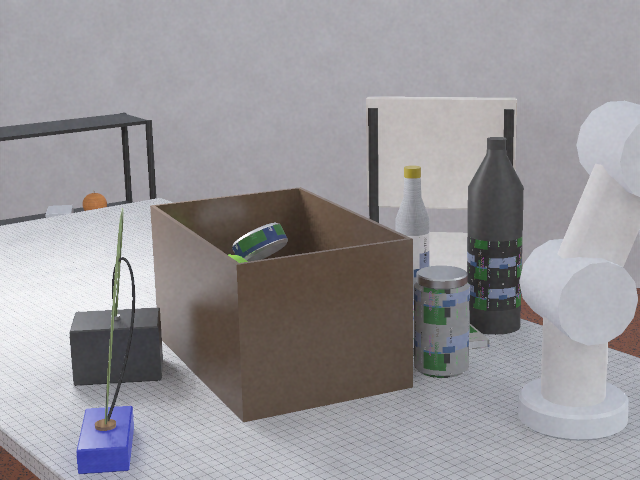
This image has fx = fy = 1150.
1. what is distance of the bottle at (495, 242) to the camera
I'd say 1.8 meters.
2. Tell me the distance between the camera and the can at (260, 242).
That's 1.8 meters.
3. Out of the jar at (441, 321) and point (350, 144), which one is the farther away?
Point (350, 144), I'd say.
4. Would you say point (355, 90) sits under 6.4 meters away from the camera?
yes
5. I'd like the distance from the camera to point (355, 167).
About 4.4 meters.
6. Along the viewing direction, how far away is point (448, 373)?
It's roughly 1.7 meters from the lens.
7. Point (422, 250) is how far from the camera?
Depth: 2.0 meters.
